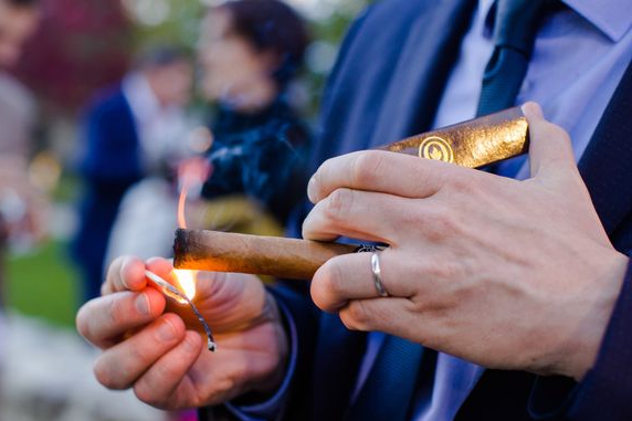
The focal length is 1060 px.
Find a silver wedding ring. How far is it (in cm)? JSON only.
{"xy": [378, 275], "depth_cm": 46.4}
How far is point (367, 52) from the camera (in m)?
0.675
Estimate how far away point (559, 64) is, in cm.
55.7
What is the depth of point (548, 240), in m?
0.456
